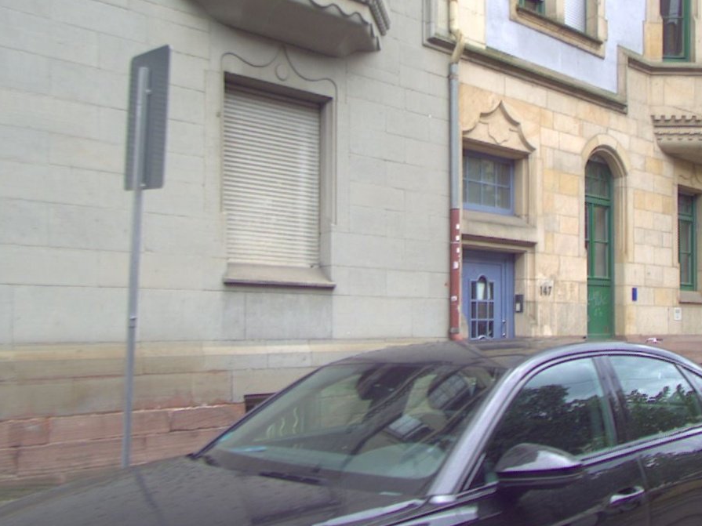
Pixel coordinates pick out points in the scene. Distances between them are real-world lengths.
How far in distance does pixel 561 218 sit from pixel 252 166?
5.01 metres

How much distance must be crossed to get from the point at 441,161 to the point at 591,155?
12.0 feet

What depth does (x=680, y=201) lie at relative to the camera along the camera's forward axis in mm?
13837

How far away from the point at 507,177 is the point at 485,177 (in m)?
0.42

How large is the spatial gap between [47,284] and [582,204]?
9.17 metres

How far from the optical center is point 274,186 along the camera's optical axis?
8.07 meters

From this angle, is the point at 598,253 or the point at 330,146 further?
the point at 598,253

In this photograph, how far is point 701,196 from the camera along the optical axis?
14108mm

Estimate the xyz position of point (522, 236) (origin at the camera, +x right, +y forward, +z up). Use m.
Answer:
(2.28, 10.38, 0.33)

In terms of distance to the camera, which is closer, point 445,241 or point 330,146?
point 330,146

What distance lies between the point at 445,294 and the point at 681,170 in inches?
248

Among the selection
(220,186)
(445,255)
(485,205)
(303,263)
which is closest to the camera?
(220,186)

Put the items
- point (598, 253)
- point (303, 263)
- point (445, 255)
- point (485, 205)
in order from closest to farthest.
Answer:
1. point (303, 263)
2. point (445, 255)
3. point (485, 205)
4. point (598, 253)

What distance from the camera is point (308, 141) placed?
836 cm

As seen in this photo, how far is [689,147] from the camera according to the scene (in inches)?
512

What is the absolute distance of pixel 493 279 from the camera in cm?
1043

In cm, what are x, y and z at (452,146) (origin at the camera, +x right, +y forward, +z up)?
(122, 945, 133)

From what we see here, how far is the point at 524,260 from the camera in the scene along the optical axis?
35.0 ft

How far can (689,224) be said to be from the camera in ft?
46.5

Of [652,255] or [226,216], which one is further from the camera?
[652,255]

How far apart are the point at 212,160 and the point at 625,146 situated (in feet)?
24.1

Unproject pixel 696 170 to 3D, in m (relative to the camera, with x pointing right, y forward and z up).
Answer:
(6.05, 13.72, 1.55)

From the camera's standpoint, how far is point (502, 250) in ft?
34.8
